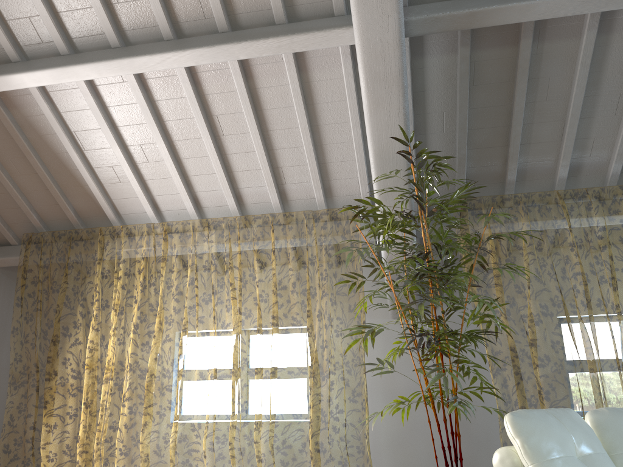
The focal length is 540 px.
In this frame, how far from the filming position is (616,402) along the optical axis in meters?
8.78

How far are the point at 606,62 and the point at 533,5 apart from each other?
933 mm

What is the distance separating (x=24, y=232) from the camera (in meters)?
5.80

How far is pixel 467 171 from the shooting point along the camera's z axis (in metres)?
4.79

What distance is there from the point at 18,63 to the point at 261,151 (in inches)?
79.1

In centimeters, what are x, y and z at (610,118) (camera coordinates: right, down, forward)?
(238, -92, 430)

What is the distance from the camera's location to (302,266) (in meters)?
12.9

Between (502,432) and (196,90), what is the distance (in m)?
7.92

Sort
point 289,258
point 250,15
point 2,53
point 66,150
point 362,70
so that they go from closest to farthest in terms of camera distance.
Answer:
point 362,70 → point 250,15 → point 2,53 → point 66,150 → point 289,258

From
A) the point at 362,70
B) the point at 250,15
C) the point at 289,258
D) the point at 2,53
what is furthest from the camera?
the point at 289,258

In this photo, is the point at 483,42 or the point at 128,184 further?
the point at 128,184

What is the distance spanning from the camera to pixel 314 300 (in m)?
12.4

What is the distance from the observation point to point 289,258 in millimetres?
11923

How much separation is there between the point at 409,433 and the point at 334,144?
2819 millimetres

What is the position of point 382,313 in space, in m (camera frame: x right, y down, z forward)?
(0.73, 0.82, 5.53)

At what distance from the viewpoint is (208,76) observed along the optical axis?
14.0 ft

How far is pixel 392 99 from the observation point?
12.0 feet

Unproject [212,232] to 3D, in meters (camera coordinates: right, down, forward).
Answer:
(-2.48, -0.02, 13.45)

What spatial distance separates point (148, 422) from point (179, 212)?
16.8 metres

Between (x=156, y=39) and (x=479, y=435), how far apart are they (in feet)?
14.5

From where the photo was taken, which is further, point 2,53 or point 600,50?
point 2,53

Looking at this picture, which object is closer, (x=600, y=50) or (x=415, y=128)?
(x=600, y=50)

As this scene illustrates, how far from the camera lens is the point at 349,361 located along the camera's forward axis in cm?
1175
